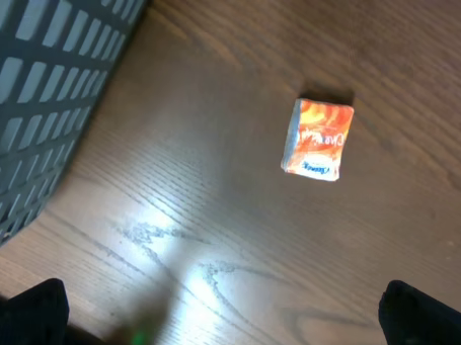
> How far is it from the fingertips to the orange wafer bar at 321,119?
26.0 centimeters.
